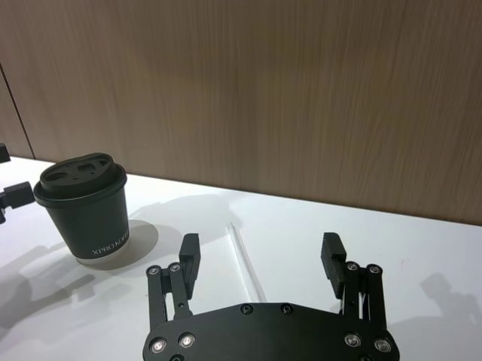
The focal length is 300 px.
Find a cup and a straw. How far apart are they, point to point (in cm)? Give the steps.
Cup: at (86, 210), depth ≈ 28.9 cm
Straw: at (239, 253), depth ≈ 34.5 cm
Difference across the image ≈ 15.9 cm
Depth difference = 34.5 - 28.9 = 5.6 cm
Total distance = √(difference across the image² + depth difference²) = √(15.9² + 5.6²) = 16.9 cm
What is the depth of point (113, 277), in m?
0.315
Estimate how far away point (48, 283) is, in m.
0.309
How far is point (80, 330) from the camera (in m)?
0.261
